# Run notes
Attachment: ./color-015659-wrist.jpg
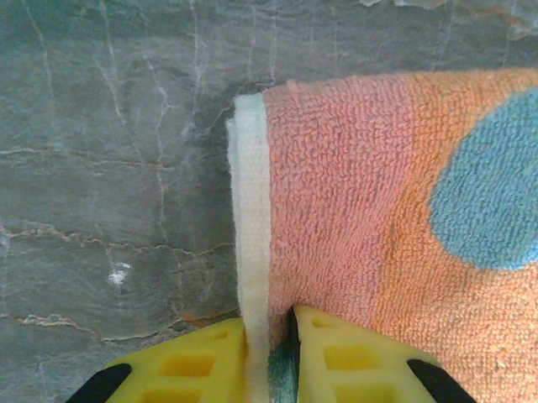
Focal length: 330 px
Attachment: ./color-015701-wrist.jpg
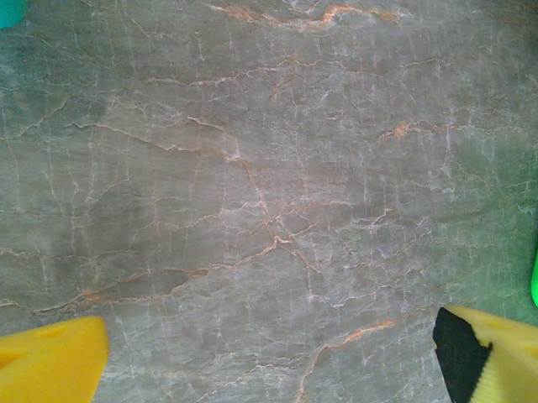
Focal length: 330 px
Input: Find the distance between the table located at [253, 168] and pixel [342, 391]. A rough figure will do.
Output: 19 cm
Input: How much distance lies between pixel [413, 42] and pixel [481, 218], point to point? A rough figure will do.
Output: 19 cm
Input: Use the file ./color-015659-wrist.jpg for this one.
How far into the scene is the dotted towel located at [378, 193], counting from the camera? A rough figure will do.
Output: 9 cm
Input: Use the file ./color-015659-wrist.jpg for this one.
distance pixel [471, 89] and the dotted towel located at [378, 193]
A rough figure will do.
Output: 4 cm
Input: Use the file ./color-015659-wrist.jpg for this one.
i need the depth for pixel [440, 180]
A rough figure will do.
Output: 9 cm
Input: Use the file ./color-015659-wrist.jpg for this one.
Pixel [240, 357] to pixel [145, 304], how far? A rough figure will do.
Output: 4 cm
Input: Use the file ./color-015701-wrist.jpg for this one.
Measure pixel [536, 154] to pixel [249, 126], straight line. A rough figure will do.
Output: 35 cm
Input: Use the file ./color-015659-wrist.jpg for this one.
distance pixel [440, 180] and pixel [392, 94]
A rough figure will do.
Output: 3 cm
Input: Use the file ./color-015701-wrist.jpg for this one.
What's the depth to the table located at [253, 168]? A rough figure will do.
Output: 23 cm
